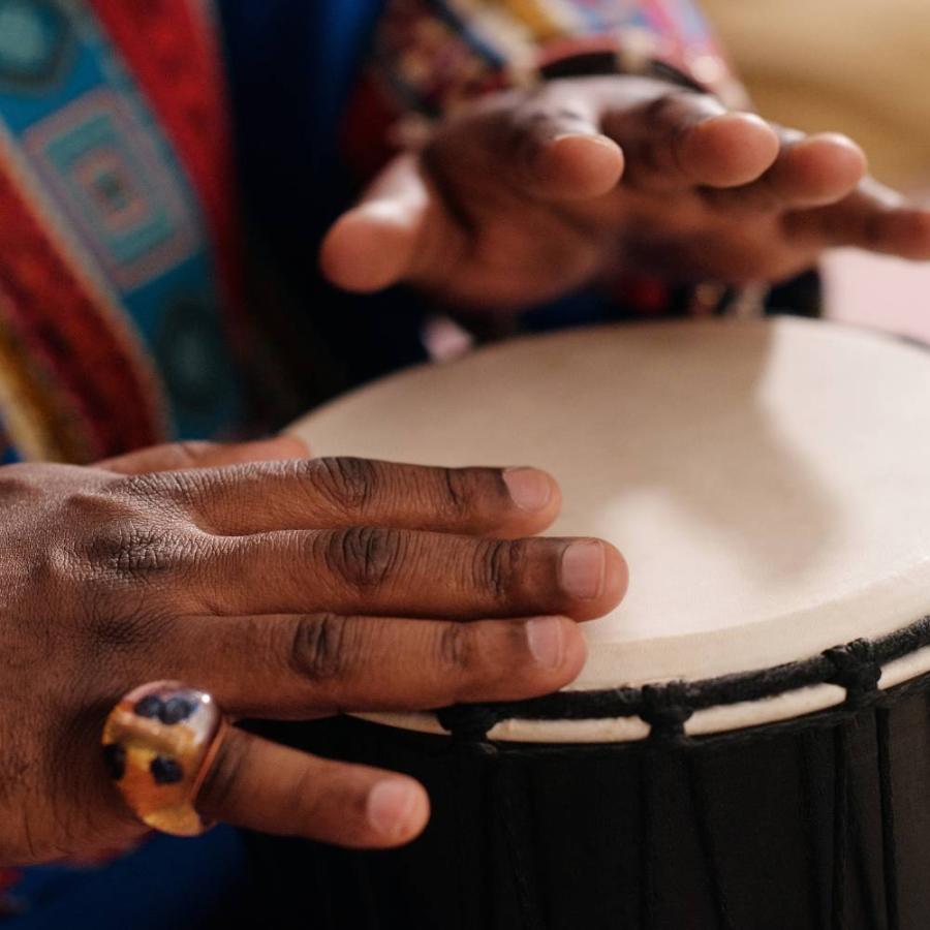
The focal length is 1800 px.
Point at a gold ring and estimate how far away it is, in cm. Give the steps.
Pixel: (163, 753)
Edge pixels: (163, 681), (163, 832)
Apparent size = 832 − 681 = 151 px
Actual size ≈ 2.8 cm
Depth = focal length × actual size ÷ apparent size = 1800 × 2.8 ÷ 151 = 33.4 cm
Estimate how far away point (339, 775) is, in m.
0.33
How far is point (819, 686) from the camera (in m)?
0.36
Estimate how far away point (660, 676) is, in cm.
35.5
